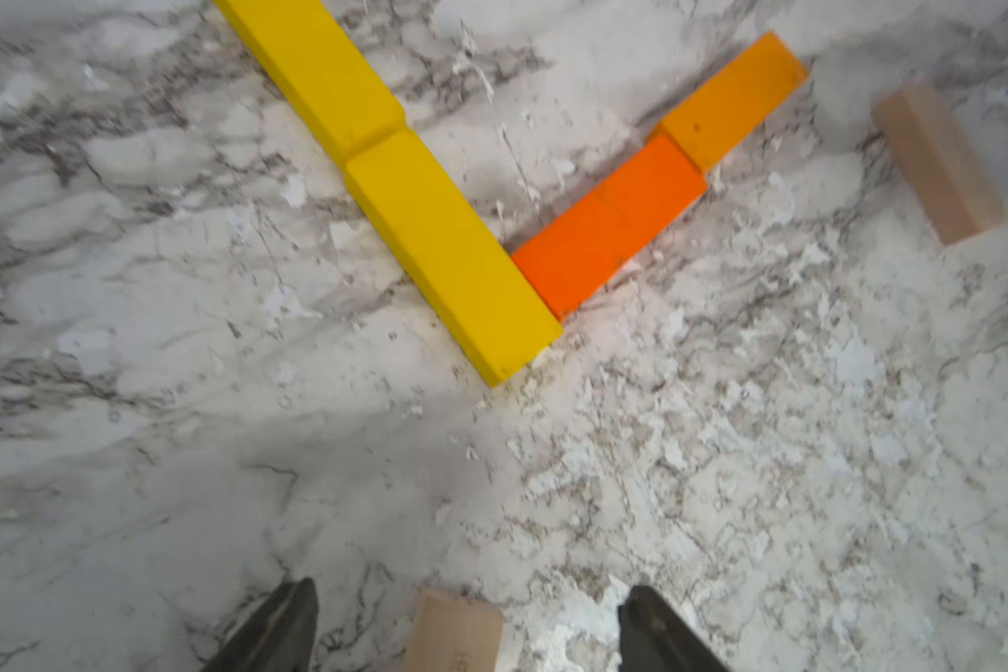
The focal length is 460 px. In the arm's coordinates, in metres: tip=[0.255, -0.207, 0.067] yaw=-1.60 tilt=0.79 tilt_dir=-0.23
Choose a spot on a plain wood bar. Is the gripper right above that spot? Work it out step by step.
Plain wood bar: pixel (448, 668)
Spot straight below the gripper: (424, 563)
Offset right in the picture ≈ 0.007 m
Offset up in the picture ≈ -0.026 m
Picture right, in the arm's axes = (cos(yaw), sin(yaw)) = (cos(-1.60), sin(-1.60)) = (-0.029, -1.000)
Picture up, in the arm's axes = (-sin(yaw), cos(yaw)) = (1.000, -0.029)
Move = offset right · picture right + offset up · picture up = 0.007 · (-0.029, -1.000) + (-0.026) · (1.000, -0.029) = (-0.026, -0.006) m
New position = tip + move = (0.255, -0.207) + (-0.026, -0.006) = (0.229, -0.213) m
Length of the move = √((-0.026)² + (-0.006)²) = 0.027 m
Lined up (within 0.02 m)? 0.027 ≥ 0.02, so no
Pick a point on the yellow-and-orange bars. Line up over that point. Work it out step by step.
Yellow-and-orange bars: pixel (450, 256)
Spot straight below the gripper: (424, 563)
Offset right in the picture ≈ 0.004 m
Offset up in the picture ≈ 0.093 m
Picture right, in the arm's axes = (cos(yaw), sin(yaw)) = (cos(-1.60), sin(-1.60)) = (-0.029, -1.000)
Picture up, in the arm's axes = (-sin(yaw), cos(yaw)) = (1.000, -0.029)
Move = offset right · picture right + offset up · picture up = 0.004 · (-0.029, -1.000) + 0.093 · (1.000, -0.029) = (0.093, -0.007) m
New position = tip + move = (0.255, -0.207) + (0.093, -0.007) = (0.348, -0.214) m
Length of the move = √(0.093² + (-0.007)²) = 0.093 m
Lined up already (within 0.02 m)? 0.093 ≥ 0.02, so no
